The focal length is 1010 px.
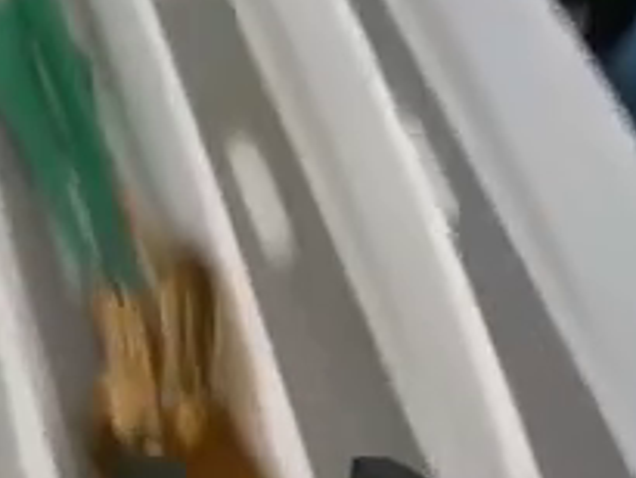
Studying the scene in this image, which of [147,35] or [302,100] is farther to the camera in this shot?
[302,100]

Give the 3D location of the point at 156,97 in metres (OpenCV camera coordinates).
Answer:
(-0.046, -0.039, 0.282)

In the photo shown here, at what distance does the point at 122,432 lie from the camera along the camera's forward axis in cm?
24.9

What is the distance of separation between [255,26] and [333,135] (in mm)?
54

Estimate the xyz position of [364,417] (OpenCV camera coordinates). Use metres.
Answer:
(0.012, 0.049, 0.280)

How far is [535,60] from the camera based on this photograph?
0.327m

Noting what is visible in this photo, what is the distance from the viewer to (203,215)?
26.6 cm

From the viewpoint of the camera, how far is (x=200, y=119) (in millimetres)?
319

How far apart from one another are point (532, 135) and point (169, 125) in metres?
0.117

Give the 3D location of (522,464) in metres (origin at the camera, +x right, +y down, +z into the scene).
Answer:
(0.051, 0.058, 0.266)

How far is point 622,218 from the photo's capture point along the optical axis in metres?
0.305

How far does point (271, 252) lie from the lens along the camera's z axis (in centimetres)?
30.0

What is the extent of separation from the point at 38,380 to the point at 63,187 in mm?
62

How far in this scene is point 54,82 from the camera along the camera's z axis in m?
0.306

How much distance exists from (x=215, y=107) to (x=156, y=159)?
0.047 m

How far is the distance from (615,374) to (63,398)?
160mm

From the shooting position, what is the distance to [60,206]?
285 mm

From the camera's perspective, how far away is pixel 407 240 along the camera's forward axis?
0.292 metres
